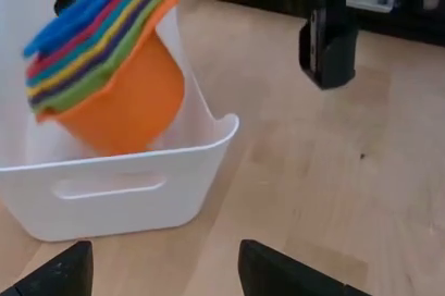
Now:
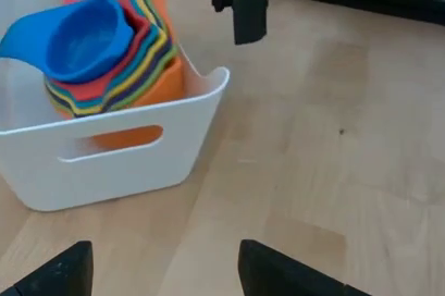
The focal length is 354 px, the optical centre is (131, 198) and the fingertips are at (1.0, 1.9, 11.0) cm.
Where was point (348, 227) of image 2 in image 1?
[370, 255]
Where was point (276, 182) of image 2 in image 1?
[295, 206]
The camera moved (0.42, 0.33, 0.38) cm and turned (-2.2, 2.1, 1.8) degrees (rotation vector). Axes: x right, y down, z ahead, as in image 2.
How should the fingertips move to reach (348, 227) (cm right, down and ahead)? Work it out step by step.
Same point in image 1: (370, 255)
Lens distortion: small
Without the rotation = (370, 255) rotated by (2.2, -2.1, -1.8) degrees = (352, 233)
Shift in y = 233 − 227 = 6 px, too small to triangulate
Depth ≈ 21.8 cm
Right of the camera = (x − centre x) × depth ÷ focal length = (348 − 131) × 21.8 ÷ 354 = 13.4 cm
Down from the camera = (y − centre y) × depth ÷ focal length = (227 − 198) × 21.8 ÷ 354 = 1.8 cm
From the fingertips = (right, down, depth) − fingertips = (13.4, 1.8, 21.8) − (1.0, 1.9, 11.0) = (12.4, -0.1, 10.8) cm
Would the fingertips close on that exact spot? no
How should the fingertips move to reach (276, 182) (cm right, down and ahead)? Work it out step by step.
Same point in image 1: (295, 206)
Lens distortion: small
Without the rotation = (295, 206) rotated by (2.2, -2.1, -1.8) degrees = (279, 188)
Shift in y = 188 − 182 = 6 px, too small to triangulate
Depth ≈ 23.9 cm
Right of the camera = (x − centre x) × depth ÷ focal length = (276 − 131) × 23.9 ÷ 354 = 9.8 cm
Down from the camera = (y − centre y) × depth ÷ focal length = (182 − 198) × 23.9 ÷ 354 = -1.1 cm
From the fingertips = (right, down, depth) − fingertips = (9.8, -1.1, 23.9) − (1.0, 1.9, 11.0) = (8.8, -3.0, 12.9) cm
Would the fingertips close on that exact spot? no
